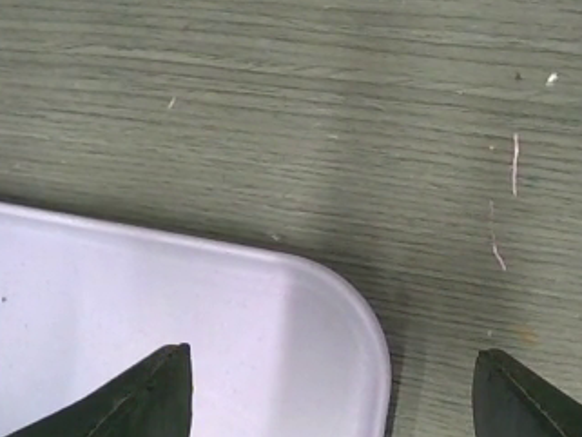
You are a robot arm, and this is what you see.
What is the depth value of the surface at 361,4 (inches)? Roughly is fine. ~8in
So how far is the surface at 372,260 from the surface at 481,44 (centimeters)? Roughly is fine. ~7cm
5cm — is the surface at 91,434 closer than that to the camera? no
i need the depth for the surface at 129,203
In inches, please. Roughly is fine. ~9in
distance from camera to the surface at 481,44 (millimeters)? ~200mm
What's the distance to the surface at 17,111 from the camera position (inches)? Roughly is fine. ~10in
